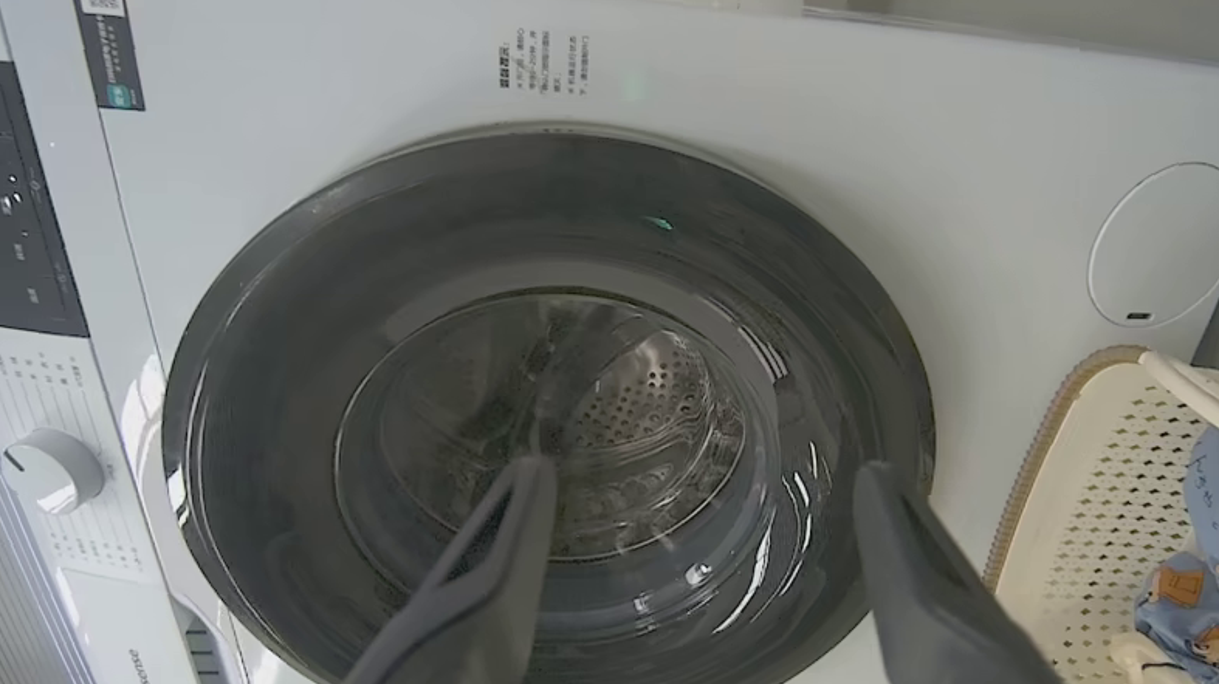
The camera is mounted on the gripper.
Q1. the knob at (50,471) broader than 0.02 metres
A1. Yes

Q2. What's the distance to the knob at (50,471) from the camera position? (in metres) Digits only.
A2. 0.449

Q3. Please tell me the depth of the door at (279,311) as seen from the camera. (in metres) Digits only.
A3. 0.387

